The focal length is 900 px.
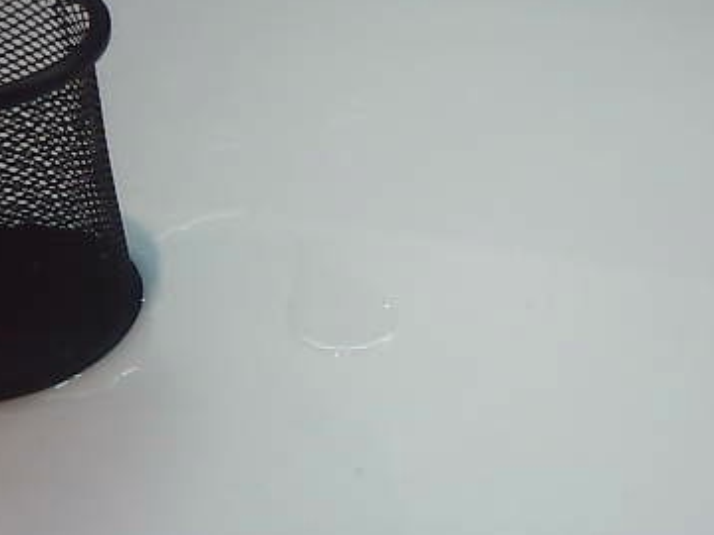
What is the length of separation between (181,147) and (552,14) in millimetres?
241

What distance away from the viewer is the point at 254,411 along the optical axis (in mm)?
272

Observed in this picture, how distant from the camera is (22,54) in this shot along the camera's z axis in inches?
10.71

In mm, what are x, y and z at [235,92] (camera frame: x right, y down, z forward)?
(-55, -81, 424)

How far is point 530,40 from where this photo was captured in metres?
0.480

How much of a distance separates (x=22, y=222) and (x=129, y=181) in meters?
0.110

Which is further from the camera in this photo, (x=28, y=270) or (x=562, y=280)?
(x=562, y=280)

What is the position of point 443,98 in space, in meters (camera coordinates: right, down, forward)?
(0.041, -0.081, 0.427)

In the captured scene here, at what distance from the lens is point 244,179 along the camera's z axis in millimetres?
368

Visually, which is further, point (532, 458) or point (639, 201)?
point (639, 201)

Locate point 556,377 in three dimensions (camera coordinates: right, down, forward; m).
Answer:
(0.063, 0.035, 0.283)

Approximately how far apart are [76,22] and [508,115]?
212 millimetres

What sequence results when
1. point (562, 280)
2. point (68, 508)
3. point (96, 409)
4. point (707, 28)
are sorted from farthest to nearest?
point (707, 28)
point (562, 280)
point (96, 409)
point (68, 508)

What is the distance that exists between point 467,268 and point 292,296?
0.063 metres

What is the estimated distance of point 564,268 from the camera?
32.5 centimetres

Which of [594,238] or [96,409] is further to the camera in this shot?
[594,238]

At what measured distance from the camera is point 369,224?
345 mm

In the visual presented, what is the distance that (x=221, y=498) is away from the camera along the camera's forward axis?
24.8 centimetres

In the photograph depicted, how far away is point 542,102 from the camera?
42.6 cm

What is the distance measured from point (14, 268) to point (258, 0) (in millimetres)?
287

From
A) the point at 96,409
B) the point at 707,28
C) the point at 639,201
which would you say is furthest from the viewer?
the point at 707,28

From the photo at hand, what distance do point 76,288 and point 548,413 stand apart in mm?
145

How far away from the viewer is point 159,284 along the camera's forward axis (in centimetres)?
31.7
